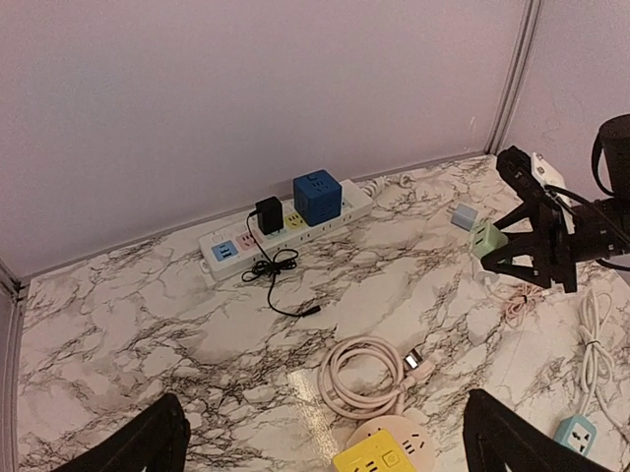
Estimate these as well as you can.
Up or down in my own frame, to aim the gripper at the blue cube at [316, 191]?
down
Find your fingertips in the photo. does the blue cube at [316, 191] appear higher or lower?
Higher.
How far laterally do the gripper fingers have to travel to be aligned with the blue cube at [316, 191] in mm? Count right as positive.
-10
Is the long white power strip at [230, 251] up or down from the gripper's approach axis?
down
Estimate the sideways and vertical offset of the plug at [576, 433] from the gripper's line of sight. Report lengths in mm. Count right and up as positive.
[325, -255]
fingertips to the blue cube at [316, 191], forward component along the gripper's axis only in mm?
425
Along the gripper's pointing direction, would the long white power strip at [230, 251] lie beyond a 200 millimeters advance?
Yes.
